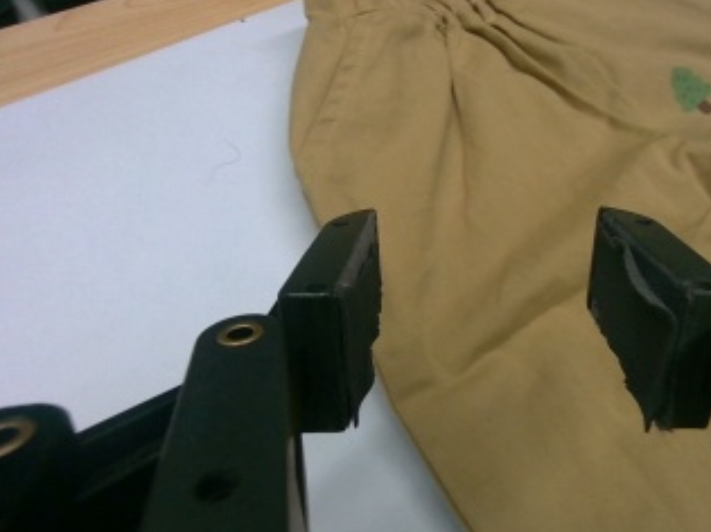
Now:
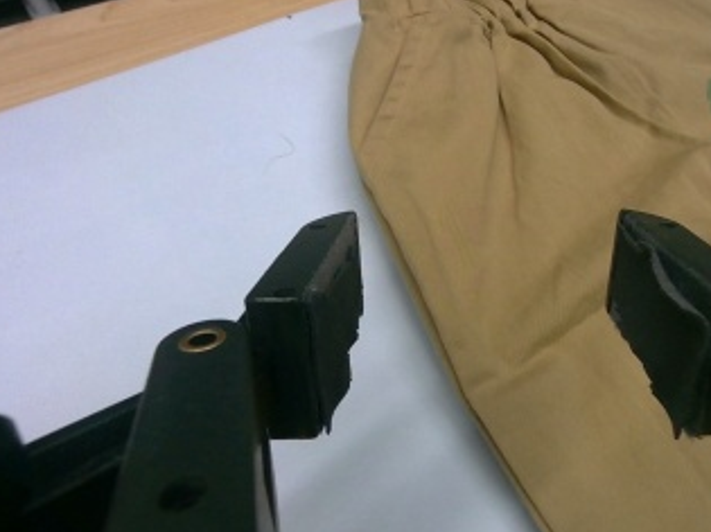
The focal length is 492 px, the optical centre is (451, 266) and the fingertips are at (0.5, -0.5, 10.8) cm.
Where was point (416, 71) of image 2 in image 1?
[359, 70]
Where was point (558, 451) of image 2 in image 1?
[494, 461]
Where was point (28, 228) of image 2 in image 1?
out of view
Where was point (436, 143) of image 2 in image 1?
[381, 144]
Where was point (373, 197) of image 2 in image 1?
[310, 204]
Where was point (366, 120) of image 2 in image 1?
[306, 124]
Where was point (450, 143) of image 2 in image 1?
[395, 144]
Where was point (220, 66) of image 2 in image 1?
[169, 73]
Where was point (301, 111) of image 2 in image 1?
[247, 117]
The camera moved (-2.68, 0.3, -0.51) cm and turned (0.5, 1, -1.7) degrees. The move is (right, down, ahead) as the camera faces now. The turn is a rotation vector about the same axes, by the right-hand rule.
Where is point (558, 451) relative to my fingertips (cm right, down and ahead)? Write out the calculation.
Same point in image 1: (494, 461)
Lens distortion: small
With the camera's turn undone = (494, 461) rotated by (-0.5, -1, 1.7) degrees = (480, 467)
Shift in x = 480 - 558 = -78 px
Pixels from centre = 480 - 451 = 29 px
Depth = (focal length · move right - pixels from centre · move ahead) / shift = (492 · (-2.68) - 29 · (-0.51)) / (-78) = (-1318.56 - (-14.79)) / (-78) = -1303.77 / (-78) = 16.7 cm
Right of the camera = (x - centre x) · depth / focal length = (558 - 451) · 16.7 / 492 = 3.6 cm
Down from the camera = (y - centre y) · depth / focal length = (451 - 266) · 16.7 / 492 = 6.3 cm
Offset = (right, down, depth) - fingertips = (3.6, 6.3, 16.7) - (0.5, -0.5, 10.8) = (3.1, 6.8, 5.9) cm
If I closed now, would that point be between the fingertips? no
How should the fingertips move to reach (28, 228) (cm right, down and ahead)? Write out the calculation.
Same point in image 1: out of view, so can't triangulate
Depth by eye ≈ 18.8 cm
Right of the camera ≈ -16.4 cm
Down from the camera ≈ -1.5 cm
Offset = (right, down, depth) - fingertips = (-16.4, -1.5, 18.8) - (0.5, -0.5, 10.8) = (-16.9, -1.0, 8.0) cm
If I closed now, would that point be between the fingertips? no
